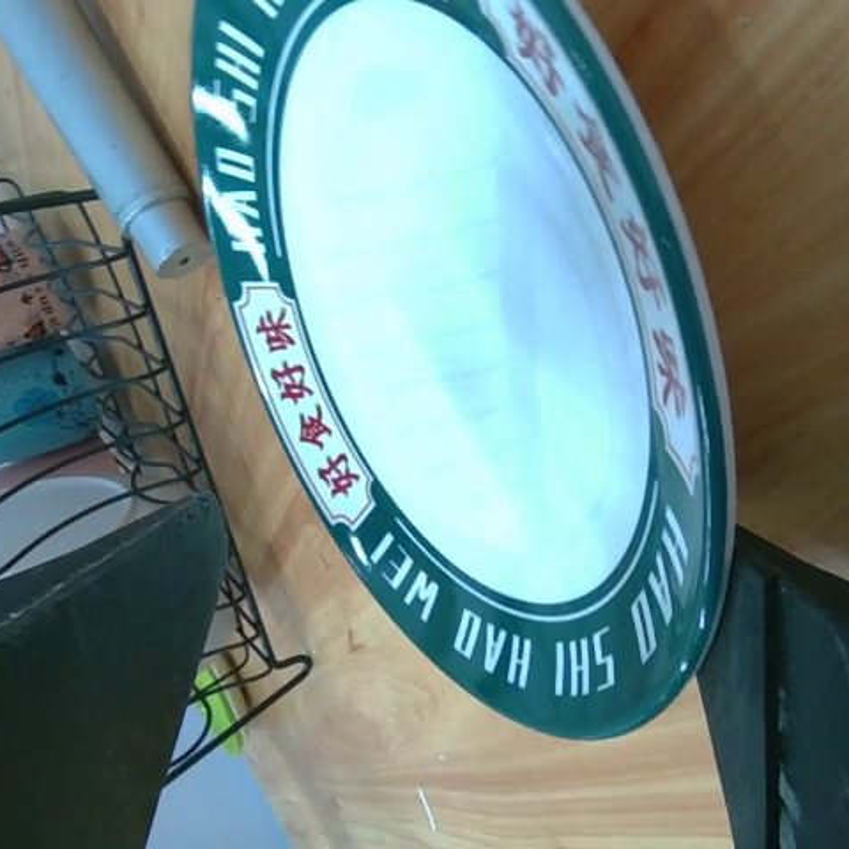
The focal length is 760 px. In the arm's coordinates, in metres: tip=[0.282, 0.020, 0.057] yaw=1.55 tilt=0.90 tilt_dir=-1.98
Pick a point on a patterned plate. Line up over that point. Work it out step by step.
Patterned plate: at (460, 264)
Where the gripper would land: (566, 446)
Gap right in the picture ~ -0.039 m
Gap up in the picture ~ 0.030 m
Picture right, in the arm's axes = (cos(yaw), sin(yaw)) = (cos(1.55), sin(1.55)) = (0.021, 1.000)
Picture up, in the arm's axes = (-sin(yaw), cos(yaw)) = (-1.000, 0.021)
Move = gap right * picture right + gap up * picture up = -0.039 * (0.021, 1.000) + 0.030 * (-1.000, 0.021) = (-0.031, -0.038) m
Goal = tip + move = (0.282, 0.020) + (-0.031, -0.038) = (0.251, -0.018) m
Distance to move = sqrt((-0.031)**2 + (-0.038)**2) = 0.049 m
Lined up before moving (within 0.02 m)? 0.049 >= 0.02, so no
